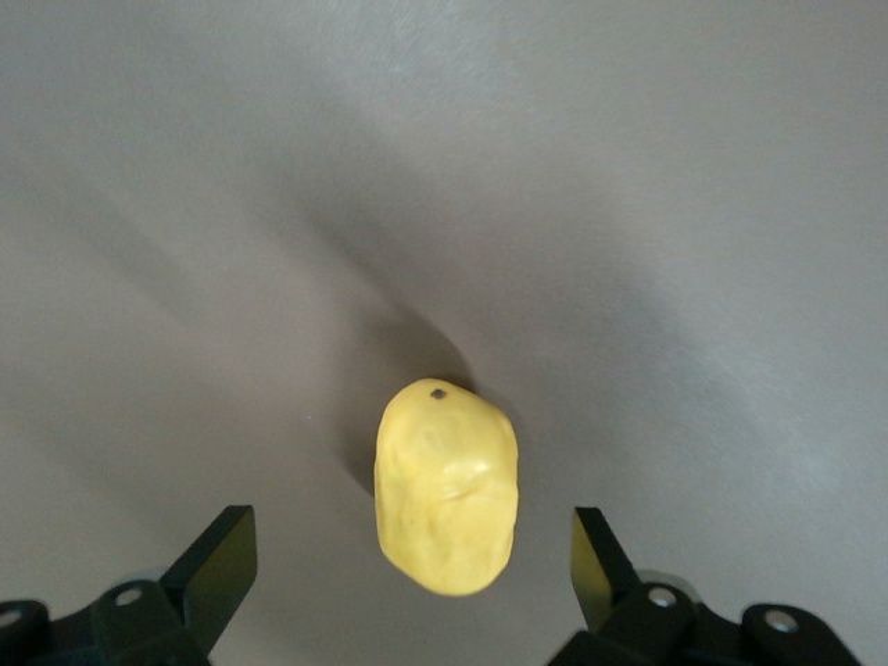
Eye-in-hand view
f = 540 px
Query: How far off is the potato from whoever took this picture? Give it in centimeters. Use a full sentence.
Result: From where the picture was taken, the potato is about 16.0cm away.
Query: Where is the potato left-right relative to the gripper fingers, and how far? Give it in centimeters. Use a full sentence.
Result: The TCP must translate sideways to align with the potato, by 1.0cm to the right.
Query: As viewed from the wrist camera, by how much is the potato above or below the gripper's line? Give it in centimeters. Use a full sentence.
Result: Looking through the wrist camera, the vertical separation between the gripper's forward line and the potato is 1.8cm up.
